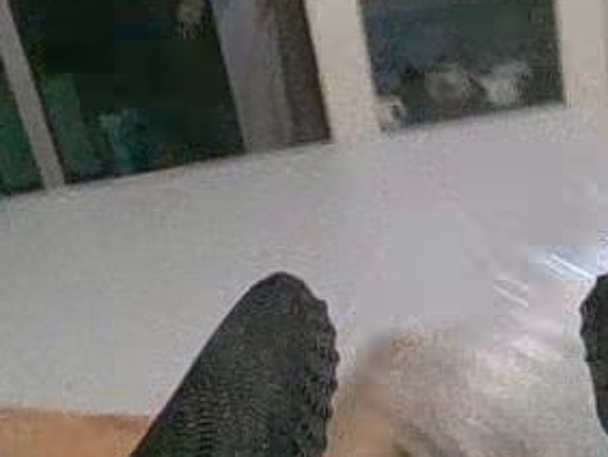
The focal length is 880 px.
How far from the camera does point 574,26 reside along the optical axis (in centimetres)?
100.4

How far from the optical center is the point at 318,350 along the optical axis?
0.092 metres

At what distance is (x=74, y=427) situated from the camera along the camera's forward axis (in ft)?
1.075

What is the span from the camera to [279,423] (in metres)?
0.074

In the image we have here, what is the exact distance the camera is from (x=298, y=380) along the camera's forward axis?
0.083m

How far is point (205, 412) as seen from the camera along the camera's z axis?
0.240 feet

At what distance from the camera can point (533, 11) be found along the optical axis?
101.3 centimetres
